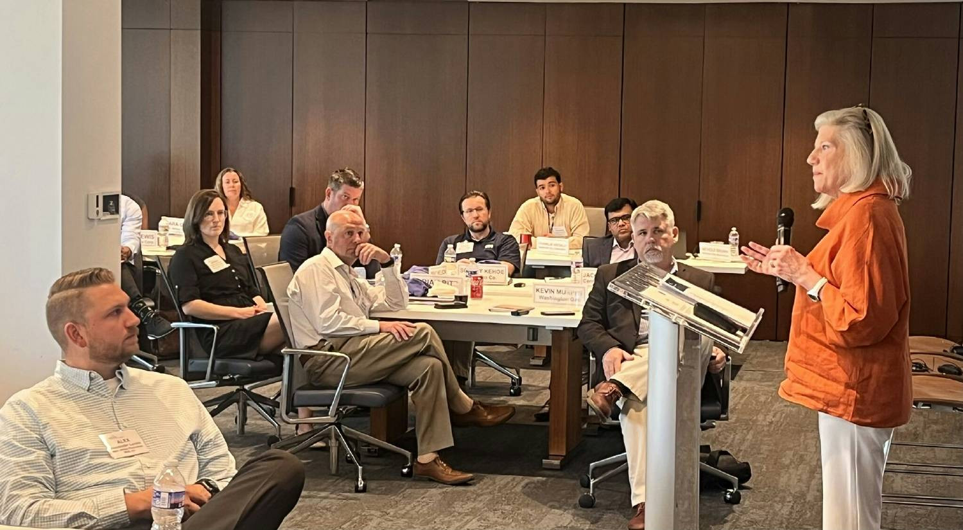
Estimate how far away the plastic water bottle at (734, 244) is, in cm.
881.2
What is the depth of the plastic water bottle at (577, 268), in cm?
646.5
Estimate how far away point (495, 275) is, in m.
6.828
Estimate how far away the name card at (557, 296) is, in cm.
588.7
